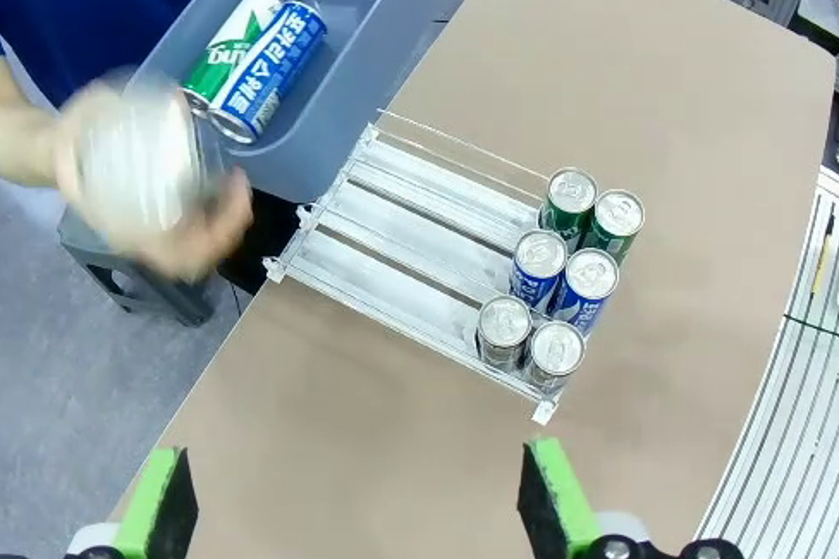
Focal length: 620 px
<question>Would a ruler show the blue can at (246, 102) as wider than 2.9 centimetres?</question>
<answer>yes</answer>
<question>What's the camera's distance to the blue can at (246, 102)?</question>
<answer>52.6 centimetres</answer>
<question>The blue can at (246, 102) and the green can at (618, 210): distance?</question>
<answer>37.0 centimetres</answer>
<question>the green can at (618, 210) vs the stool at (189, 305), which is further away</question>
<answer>the stool</answer>
